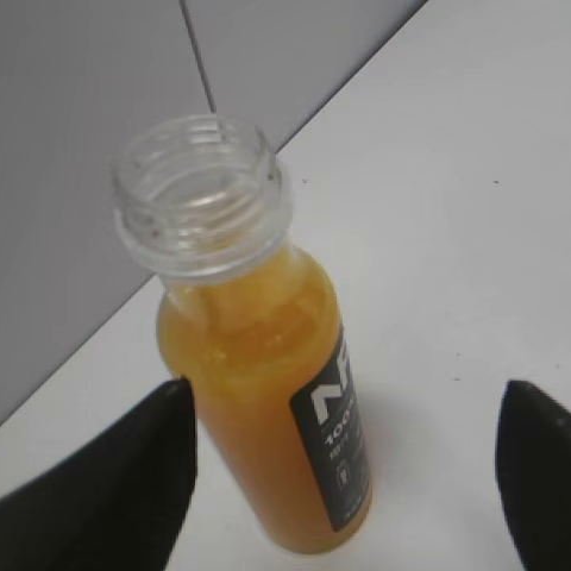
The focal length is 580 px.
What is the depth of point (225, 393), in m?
0.150
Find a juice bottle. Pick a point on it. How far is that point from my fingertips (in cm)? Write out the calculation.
Where the fingertips would meet: at (342, 419), depth ~ 12.0 cm
Juice bottle: at (252, 332), depth ~ 14.4 cm
Forward = object depth - fingertip depth = 14.4 - 12.0 = 2.4 cm
Right of the fingertips ~ -2.2 cm
Down from the fingertips ~ -1.5 cm
Total distance = sqrt(forward**2 + right**2 + down**2) = sqrt(2.4**2 + (-2.2)**2 + (-1.5)**2) = 3.6 cm
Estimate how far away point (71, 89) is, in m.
0.275
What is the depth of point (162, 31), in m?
0.306
